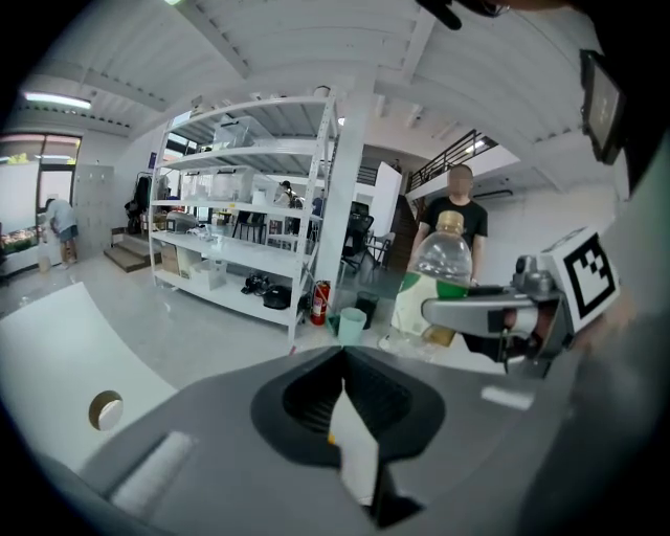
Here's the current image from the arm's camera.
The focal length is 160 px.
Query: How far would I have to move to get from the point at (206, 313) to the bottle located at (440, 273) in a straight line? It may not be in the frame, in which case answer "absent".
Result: around 178.3 centimeters
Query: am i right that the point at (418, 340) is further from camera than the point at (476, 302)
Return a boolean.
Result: true
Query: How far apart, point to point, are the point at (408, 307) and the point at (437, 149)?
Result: around 926.2 centimeters
